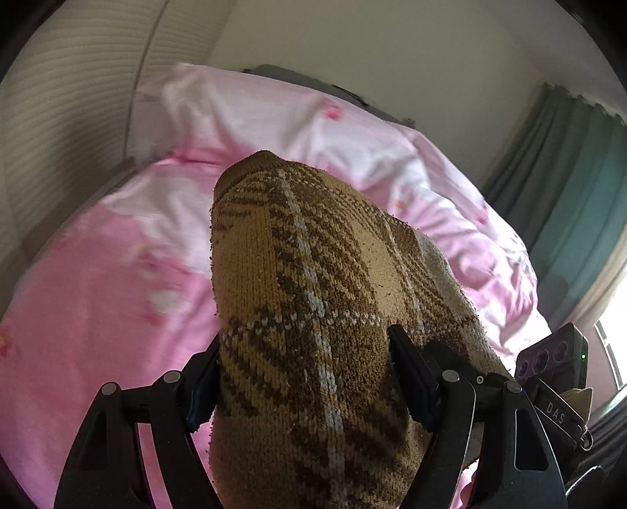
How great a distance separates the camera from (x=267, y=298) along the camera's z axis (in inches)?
3.45

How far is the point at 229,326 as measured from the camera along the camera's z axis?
0.290ft

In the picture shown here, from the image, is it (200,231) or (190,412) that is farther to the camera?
(200,231)

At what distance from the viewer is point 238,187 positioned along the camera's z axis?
0.400 feet

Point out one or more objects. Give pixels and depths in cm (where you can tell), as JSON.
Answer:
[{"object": "paler pink pillow", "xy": [255, 114], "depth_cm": 42.9}, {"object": "green curtain", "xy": [572, 188]}, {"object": "bright window", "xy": [615, 336]}, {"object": "pink floral duvet", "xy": [98, 313]}, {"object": "folded plaid sweater", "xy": [313, 313], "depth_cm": 8.5}]

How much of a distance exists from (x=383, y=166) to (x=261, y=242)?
0.550 meters

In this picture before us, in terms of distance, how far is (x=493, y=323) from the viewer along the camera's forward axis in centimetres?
55.7

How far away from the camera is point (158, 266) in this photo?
28.2cm

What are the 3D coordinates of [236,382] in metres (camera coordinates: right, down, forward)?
(-0.026, 0.041, 0.077)

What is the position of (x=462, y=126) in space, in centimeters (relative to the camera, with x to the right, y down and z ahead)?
(152.1, -140.0, 176.5)

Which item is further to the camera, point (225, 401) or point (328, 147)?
point (328, 147)

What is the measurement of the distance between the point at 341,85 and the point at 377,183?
1767 millimetres

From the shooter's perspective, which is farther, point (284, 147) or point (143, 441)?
point (284, 147)

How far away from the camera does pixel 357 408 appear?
0.248ft

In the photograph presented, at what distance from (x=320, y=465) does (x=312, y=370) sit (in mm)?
35

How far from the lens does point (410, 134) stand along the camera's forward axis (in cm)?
57.5

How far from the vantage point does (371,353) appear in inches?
3.53

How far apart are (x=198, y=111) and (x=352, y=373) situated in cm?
53.0
